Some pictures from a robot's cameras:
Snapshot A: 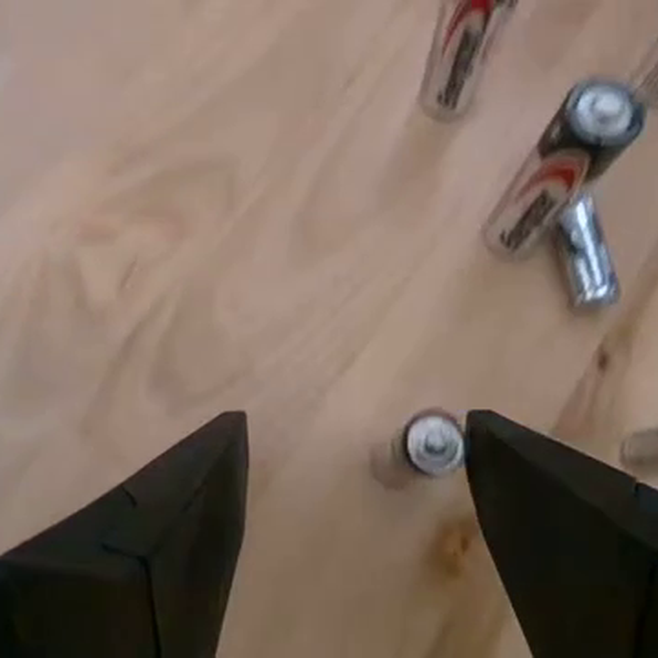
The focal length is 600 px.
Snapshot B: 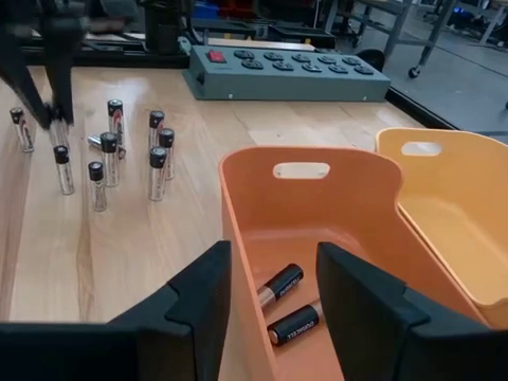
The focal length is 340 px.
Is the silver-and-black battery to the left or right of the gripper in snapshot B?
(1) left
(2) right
(1)
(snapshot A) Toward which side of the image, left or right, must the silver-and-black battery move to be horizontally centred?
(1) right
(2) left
(2)
